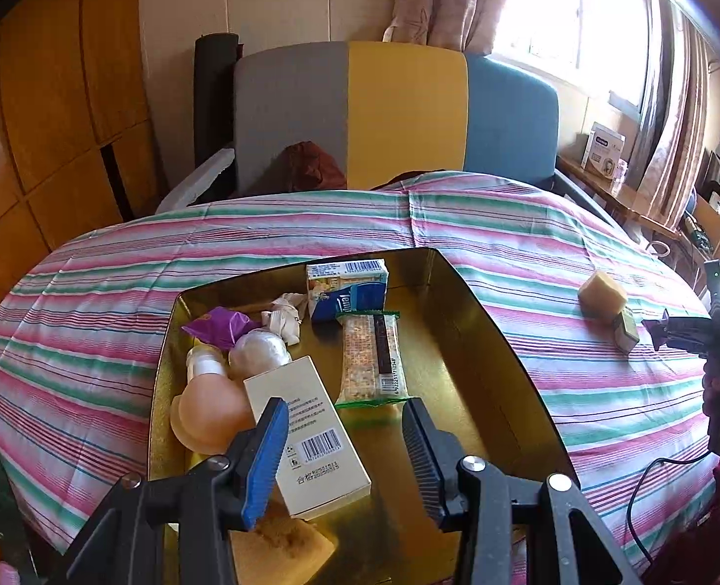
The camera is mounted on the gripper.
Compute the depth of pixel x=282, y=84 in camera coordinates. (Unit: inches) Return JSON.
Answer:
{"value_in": 31.3}
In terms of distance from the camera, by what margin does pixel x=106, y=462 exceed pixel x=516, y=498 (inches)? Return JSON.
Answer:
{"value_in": 4.6}
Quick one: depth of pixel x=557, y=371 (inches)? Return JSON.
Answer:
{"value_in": 10.6}
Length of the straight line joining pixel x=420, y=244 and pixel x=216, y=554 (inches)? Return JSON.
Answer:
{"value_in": 16.8}
